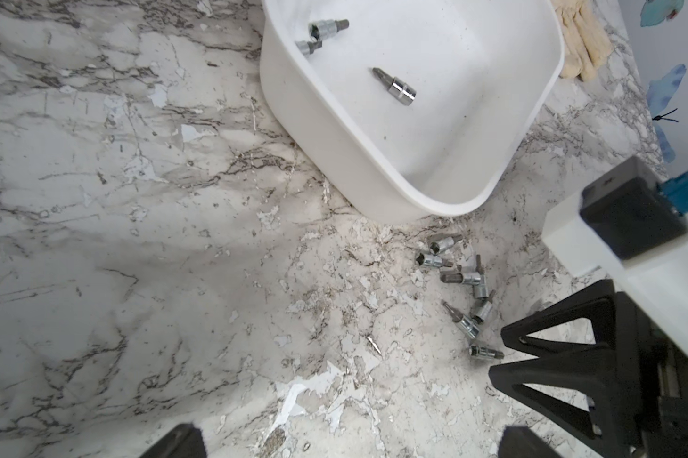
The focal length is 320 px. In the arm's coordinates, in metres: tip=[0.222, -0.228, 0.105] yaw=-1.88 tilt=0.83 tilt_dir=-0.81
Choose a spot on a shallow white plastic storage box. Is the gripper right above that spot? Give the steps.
Shallow white plastic storage box: at (383, 169)
Where the gripper would land: (270, 396)
Gap right in the image ≈ 0.032 m
Gap up in the image ≈ 0.104 m
Image right, in the arm's axes = (cos(yaw), sin(yaw)) = (cos(-1.88), sin(-1.88)) = (-0.304, -0.953)
Image up, in the arm's axes = (-sin(yaw), cos(yaw)) = (0.953, -0.304)
Move = gap right × image right + gap up × image up = 0.032 × (-0.304, -0.953) + 0.104 × (0.953, -0.304) = (0.089, -0.062) m
New position = tip + move = (0.222, -0.228) + (0.089, -0.062) = (0.311, -0.290) m
Length of the move = √(0.089² + (-0.062)²) = 0.108 m
Lined up (within 0.02 m)? 0.108 ≥ 0.02, so no
